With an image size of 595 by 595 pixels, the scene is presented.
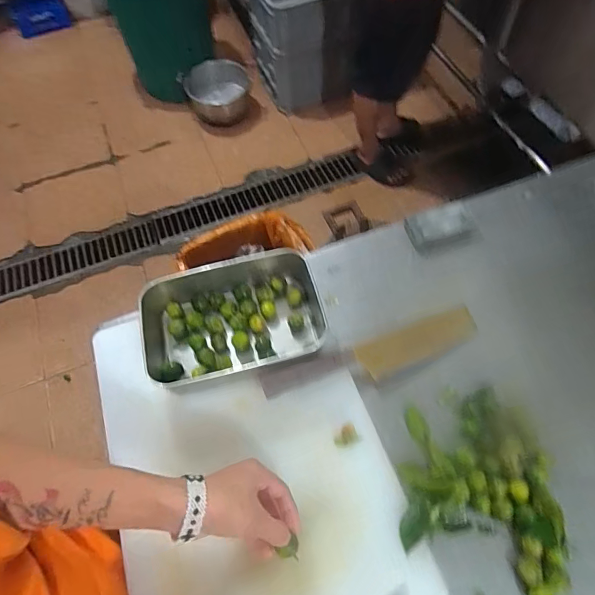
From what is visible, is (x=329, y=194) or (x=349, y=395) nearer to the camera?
(x=349, y=395)

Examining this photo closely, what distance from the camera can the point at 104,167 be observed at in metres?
1.961

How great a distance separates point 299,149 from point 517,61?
941 mm

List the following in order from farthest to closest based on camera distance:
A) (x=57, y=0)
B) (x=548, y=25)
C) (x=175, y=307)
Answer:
(x=57, y=0)
(x=548, y=25)
(x=175, y=307)

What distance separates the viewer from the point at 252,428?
0.525 metres

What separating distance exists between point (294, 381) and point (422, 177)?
148.2 cm

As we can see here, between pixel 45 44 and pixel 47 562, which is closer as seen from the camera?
pixel 47 562

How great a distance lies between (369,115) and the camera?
5.966ft

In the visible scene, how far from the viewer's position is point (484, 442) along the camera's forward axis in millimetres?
505

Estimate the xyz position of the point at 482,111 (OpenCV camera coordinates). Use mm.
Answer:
(788, -793, 1835)

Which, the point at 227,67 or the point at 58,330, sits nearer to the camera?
the point at 58,330

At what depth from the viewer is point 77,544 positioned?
42.0 centimetres

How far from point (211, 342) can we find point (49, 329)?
1.231 m

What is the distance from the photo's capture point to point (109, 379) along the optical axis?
0.581 meters

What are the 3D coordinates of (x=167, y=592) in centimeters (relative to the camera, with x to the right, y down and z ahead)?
(-13.4, 30.4, 44.2)

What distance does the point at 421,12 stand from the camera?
1.631 metres

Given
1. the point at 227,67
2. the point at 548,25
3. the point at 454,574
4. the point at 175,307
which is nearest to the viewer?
the point at 454,574

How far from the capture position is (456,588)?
45.5 cm

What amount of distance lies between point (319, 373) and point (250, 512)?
0.632 ft

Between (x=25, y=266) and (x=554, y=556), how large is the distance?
6.128 feet

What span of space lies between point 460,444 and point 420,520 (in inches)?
3.95

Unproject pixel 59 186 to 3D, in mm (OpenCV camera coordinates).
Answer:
(-1094, -510, 1980)

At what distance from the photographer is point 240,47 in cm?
226.4
